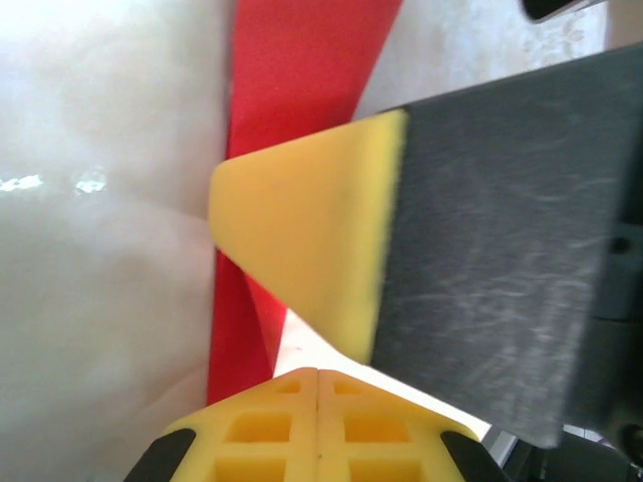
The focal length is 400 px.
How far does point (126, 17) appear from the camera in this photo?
7.1cm

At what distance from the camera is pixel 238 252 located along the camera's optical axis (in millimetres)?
75

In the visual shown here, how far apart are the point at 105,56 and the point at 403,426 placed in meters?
0.083

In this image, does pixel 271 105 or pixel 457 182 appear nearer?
pixel 457 182

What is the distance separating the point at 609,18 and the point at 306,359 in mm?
521

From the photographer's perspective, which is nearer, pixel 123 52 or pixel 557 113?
pixel 557 113

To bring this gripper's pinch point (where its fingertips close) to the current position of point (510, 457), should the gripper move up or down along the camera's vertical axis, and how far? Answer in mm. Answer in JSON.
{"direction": "down", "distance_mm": 131}

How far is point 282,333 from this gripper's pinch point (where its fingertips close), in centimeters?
2.0

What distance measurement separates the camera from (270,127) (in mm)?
96

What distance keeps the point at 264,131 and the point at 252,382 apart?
0.063 m

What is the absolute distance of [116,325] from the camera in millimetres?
75

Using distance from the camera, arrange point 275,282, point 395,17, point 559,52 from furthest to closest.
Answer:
point 559,52 > point 395,17 > point 275,282

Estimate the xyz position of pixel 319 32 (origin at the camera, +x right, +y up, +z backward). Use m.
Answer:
(0.001, 0.056, -0.103)

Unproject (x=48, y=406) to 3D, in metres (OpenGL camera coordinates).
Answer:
(-0.047, -0.028, -0.068)

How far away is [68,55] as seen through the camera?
0.065m

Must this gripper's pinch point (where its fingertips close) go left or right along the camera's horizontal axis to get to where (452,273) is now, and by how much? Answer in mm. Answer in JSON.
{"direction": "right", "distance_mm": 16}

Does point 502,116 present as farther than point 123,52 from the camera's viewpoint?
No

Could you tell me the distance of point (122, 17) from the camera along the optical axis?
70 mm

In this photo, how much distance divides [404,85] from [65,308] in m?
0.124

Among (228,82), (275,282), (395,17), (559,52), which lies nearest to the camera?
(275,282)

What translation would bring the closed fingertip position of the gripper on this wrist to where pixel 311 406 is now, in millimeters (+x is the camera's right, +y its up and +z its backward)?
(-1, 5, 23)

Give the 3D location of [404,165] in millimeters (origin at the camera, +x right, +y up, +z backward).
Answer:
(11, 9, -47)

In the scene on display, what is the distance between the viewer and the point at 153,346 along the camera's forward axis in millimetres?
81

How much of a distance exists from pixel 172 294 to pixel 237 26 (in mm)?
60

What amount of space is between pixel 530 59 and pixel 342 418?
261 mm

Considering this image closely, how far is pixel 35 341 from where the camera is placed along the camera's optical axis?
0.066m

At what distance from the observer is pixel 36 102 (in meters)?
0.063
